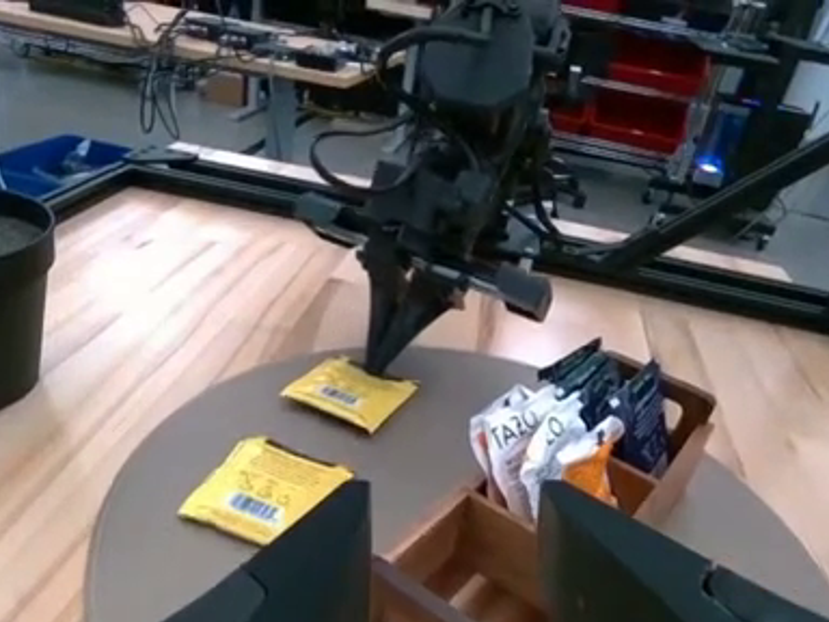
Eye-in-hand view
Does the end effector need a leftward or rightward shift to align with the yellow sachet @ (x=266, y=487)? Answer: I'm going with left.
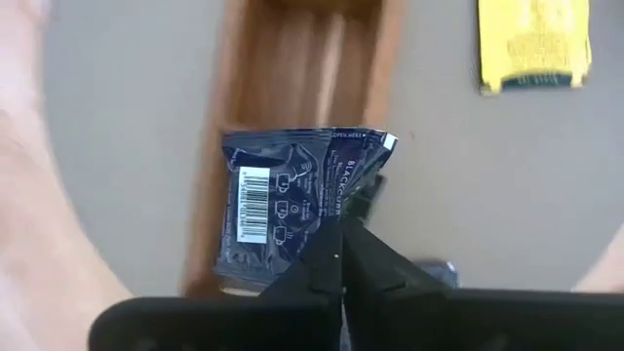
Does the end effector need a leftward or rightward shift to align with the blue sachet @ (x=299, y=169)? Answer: I'm going with left.
